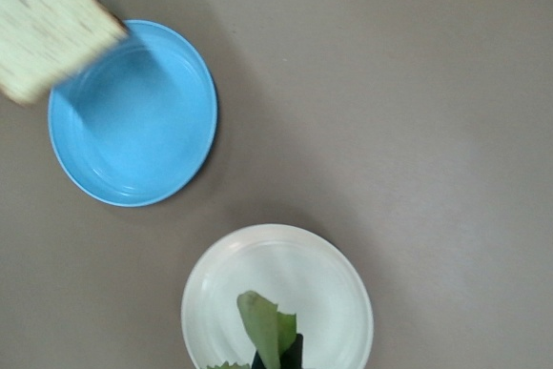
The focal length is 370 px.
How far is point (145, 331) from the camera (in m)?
0.42
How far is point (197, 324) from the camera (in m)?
0.40
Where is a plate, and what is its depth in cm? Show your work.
Position in the image: (132, 120)
Edges: (71, 179), (202, 59)
Apparent size = sqrt((202 - 71)**2 + (179 - 59)**2) = 178 px
Real size ~ 19.6 cm
Depth = focal length * real size / apparent size = 370 * 19.6 / 178 = 40.7 cm
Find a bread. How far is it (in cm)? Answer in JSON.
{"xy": [53, 32], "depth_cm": 30.6}
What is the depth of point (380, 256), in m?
0.38
